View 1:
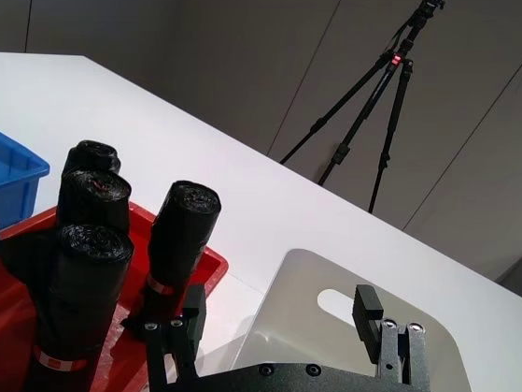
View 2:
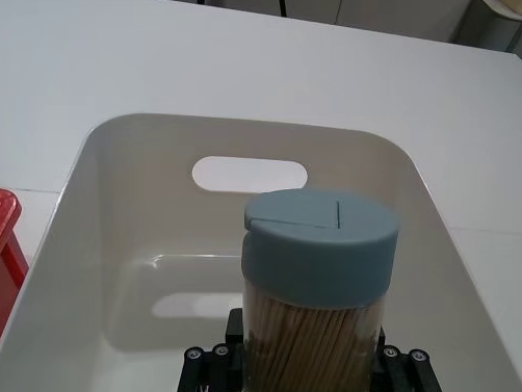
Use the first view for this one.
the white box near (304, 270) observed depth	0.43 meters
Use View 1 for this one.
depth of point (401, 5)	2.36 meters
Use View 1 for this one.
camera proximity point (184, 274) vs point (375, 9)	Point (184, 274)
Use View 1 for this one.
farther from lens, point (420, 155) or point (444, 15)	Point (420, 155)
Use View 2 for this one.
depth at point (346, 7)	2.51 meters
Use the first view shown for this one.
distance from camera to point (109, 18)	1.89 meters
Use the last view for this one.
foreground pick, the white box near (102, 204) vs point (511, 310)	The white box near (102, 204)
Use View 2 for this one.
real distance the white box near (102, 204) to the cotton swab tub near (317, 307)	0.19 meters
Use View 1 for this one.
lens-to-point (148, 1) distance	2.09 meters
